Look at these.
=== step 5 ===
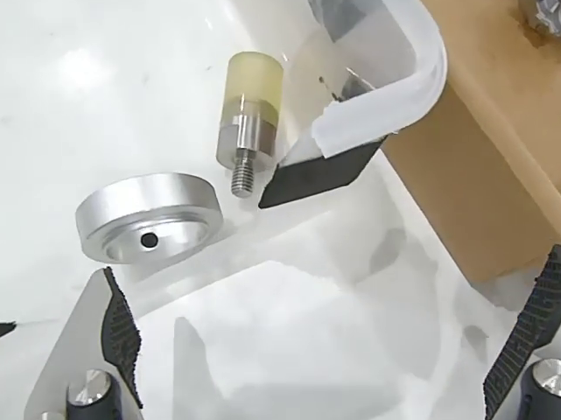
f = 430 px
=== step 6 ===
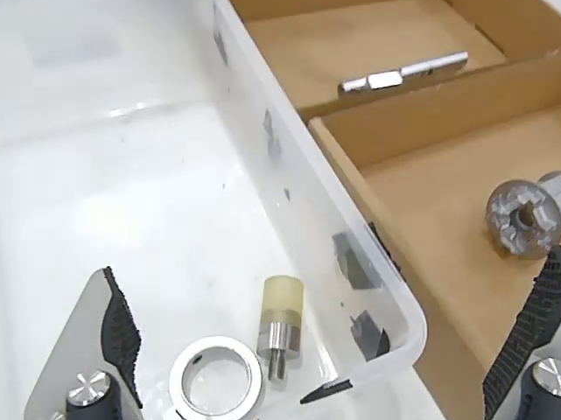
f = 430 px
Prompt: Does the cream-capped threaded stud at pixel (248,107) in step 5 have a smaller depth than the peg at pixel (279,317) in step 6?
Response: Yes.

